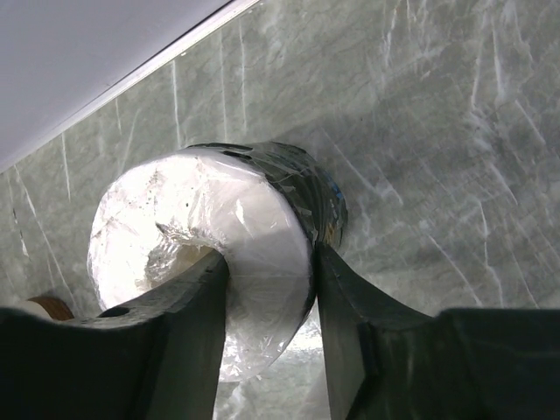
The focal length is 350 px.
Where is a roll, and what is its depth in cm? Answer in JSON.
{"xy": [257, 203], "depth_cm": 12.3}
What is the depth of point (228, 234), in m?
0.127
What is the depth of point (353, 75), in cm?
20.6
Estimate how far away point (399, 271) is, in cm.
21.2
